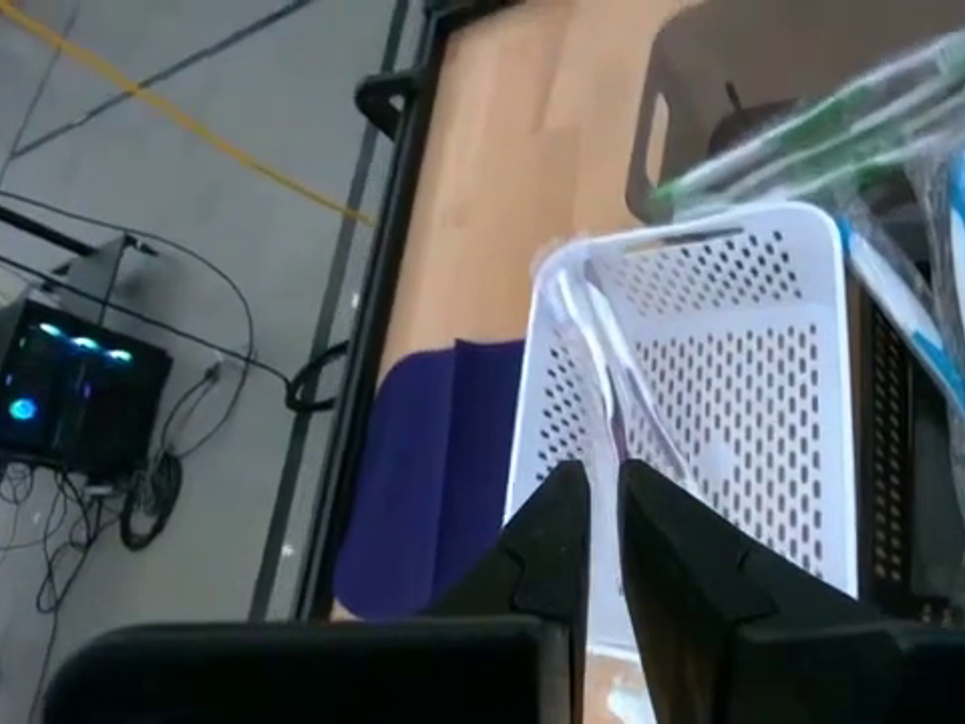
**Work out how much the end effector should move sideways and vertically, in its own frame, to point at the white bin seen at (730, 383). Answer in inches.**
3.8 inches to the right; 2.9 inches down.

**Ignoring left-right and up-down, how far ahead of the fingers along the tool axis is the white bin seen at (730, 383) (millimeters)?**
234 millimeters.

